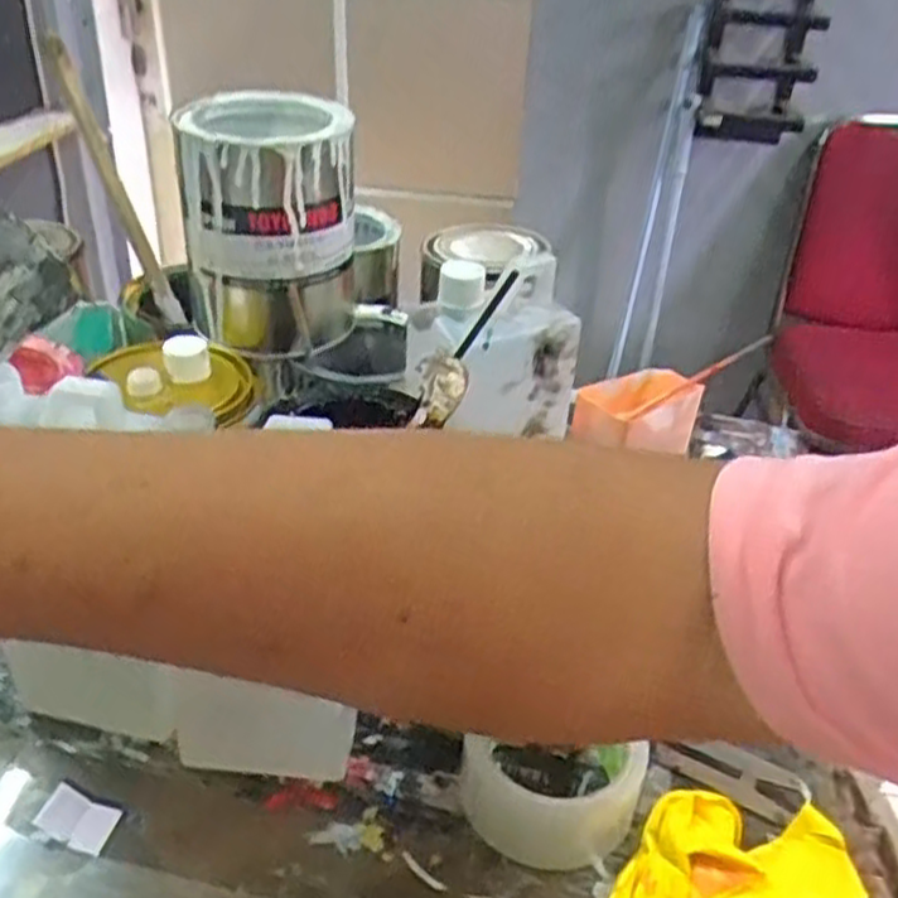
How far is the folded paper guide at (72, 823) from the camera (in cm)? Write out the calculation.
Edge pixels: (45, 802), (110, 837)
True size ≈ 3.9 cm
Size in pixels = sqrt((110 - 45)^2 + (837 - 802)^2) = 74 px
Focal length ≈ 910 px
Distance from the camera = focal length * true size / size in pixels = 910 * 3.9 / 74 = 48.0 cm
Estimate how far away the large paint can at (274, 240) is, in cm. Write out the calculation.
Edge pixels: (262, 90), (262, 357)
True size ≈ 17.1 cm
Size in pixels = 357 - 90 = 267 px
Distance from the camera = focal length * true size / size in pixels = 910 * 17.1 / 267 = 58.3 cm
